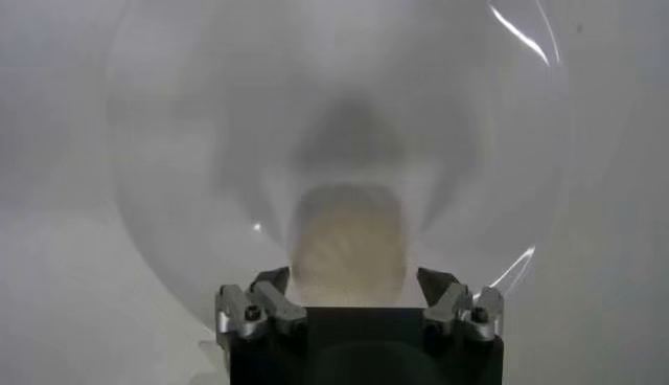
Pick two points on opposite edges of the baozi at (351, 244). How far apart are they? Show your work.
Physical size ≈ 8.5 cm
Edges: (291, 244), (405, 244)
Size in pixels = 405 - 291 = 114 px
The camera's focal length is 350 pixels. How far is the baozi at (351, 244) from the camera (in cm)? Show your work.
Depth = focal length × physical size / size in pixels = 350 × 8.5 / 114 = 26.1 cm
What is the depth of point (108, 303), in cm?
24.6
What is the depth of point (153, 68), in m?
0.223
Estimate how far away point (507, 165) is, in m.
0.263
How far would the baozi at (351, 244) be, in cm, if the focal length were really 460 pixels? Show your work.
Depth = focal length × physical size / size in pixels = 460 × 8.5 / 114 = 34.3 cm
